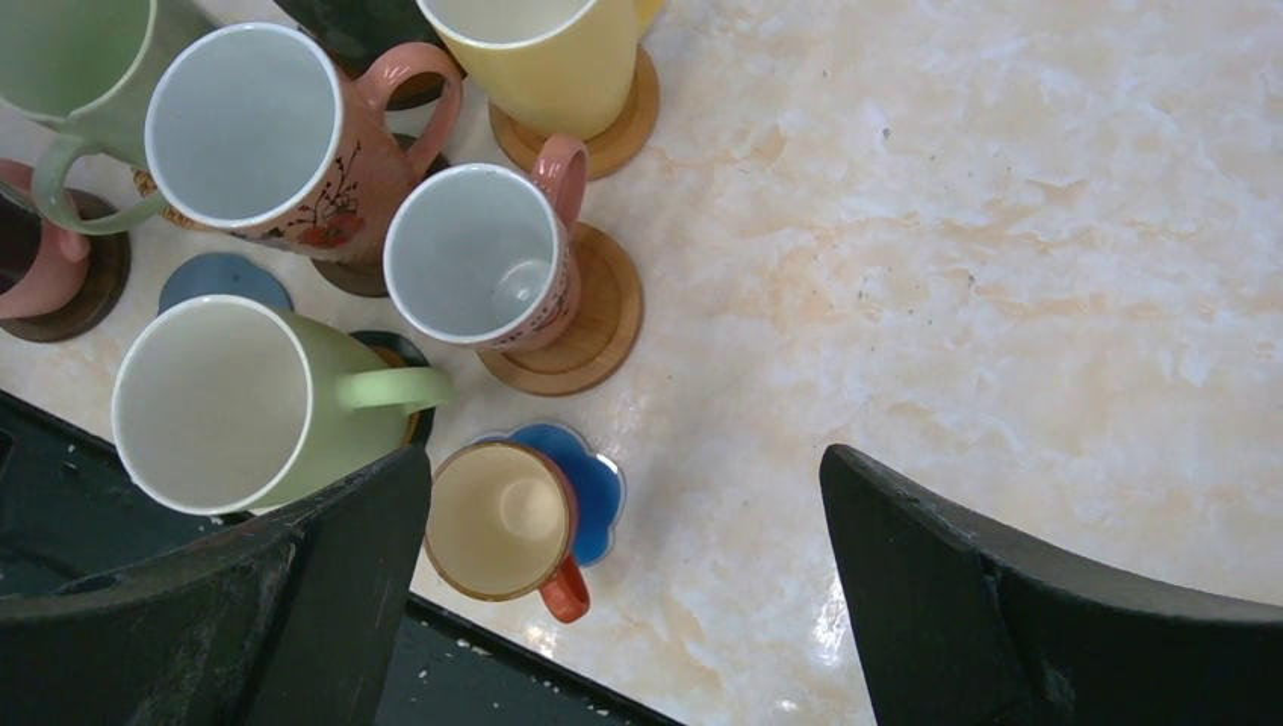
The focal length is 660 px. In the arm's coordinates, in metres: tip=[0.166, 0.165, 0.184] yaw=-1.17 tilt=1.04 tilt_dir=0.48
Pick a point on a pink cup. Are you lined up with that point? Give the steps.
Pink cup: pixel (50, 283)
Spot straight below the gripper: (676, 468)
Offset right in the picture ≈ -0.327 m
Offset up in the picture ≈ 0.095 m
Picture right, in the arm's axes = (cos(yaw), sin(yaw)) = (cos(-1.17), sin(-1.17)) = (0.390, -0.921)
Picture up, in the arm's axes = (-sin(yaw), cos(yaw)) = (0.921, 0.390)
Move = offset right × picture right + offset up × picture up = -0.327 × (0.390, -0.921) + 0.095 × (0.921, 0.390) = (-0.040, 0.338) m
Goal = tip + move = (0.166, 0.165) + (-0.040, 0.338) = (0.126, 0.503) m
Length of the move = √((-0.040)² + 0.338²) = 0.340 m
Lined up (within 0.02 m)? 0.340 ≥ 0.02, so no
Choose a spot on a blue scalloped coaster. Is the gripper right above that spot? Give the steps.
Blue scalloped coaster: pixel (595, 475)
Spot straight below the gripper: (676, 468)
Offset right in the picture ≈ -0.039 m
Offset up in the picture ≈ -0.003 m
Picture right, in the arm's axes = (cos(yaw), sin(yaw)) = (cos(-1.17), sin(-1.17)) = (0.390, -0.921)
Picture up, in the arm's axes = (-sin(yaw), cos(yaw)) = (0.921, 0.390)
Move = offset right × picture right + offset up × picture up = -0.039 × (0.390, -0.921) + (-0.003) × (0.921, 0.390) = (-0.018, 0.035) m
Goal = tip + move = (0.166, 0.165) + (-0.018, 0.035) = (0.148, 0.200) m
Length of the move = √((-0.018)² + 0.035²) = 0.039 m
Lined up (within 0.02 m)? 0.039 ≥ 0.02, so no
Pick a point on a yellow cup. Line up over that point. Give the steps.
Yellow cup: pixel (545, 52)
Spot straight below the gripper: (676, 468)
Offset right in the picture ≈ -0.039 m
Offset up in the picture ≈ 0.150 m
Picture right, in the arm's axes = (cos(yaw), sin(yaw)) = (cos(-1.17), sin(-1.17)) = (0.390, -0.921)
Picture up, in the arm's axes = (-sin(yaw), cos(yaw)) = (0.921, 0.390)
Move = offset right × picture right + offset up × picture up = -0.039 × (0.390, -0.921) + 0.150 × (0.921, 0.390) = (0.123, 0.094) m
Goal = tip + move = (0.166, 0.165) + (0.123, 0.094) = (0.289, 0.259) m
Length of the move = √(0.123² + 0.094²) = 0.155 m
Lined up before the move (within 0.02 m)? 0.155 ≥ 0.02, so no
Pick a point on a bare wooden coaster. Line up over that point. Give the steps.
Bare wooden coaster: pixel (46, 328)
Spot straight below the gripper: (676, 468)
Offset right in the picture ≈ -0.350 m
Offset up in the picture ≈ 0.077 m
Picture right, in the arm's axes = (cos(yaw), sin(yaw)) = (cos(-1.17), sin(-1.17)) = (0.390, -0.921)
Picture up, in the arm's axes = (-sin(yaw), cos(yaw)) = (0.921, 0.390)
Move = offset right × picture right + offset up × picture up = -0.350 × (0.390, -0.921) + 0.077 × (0.921, 0.390) = (-0.066, 0.352) m
Goal = tip + move = (0.166, 0.165) + (-0.066, 0.352) = (0.100, 0.517) m
Length of the move = √((-0.066)² + 0.352²) = 0.358 m
Lined up before the move (within 0.02 m)? 0.358 ≥ 0.02, so no
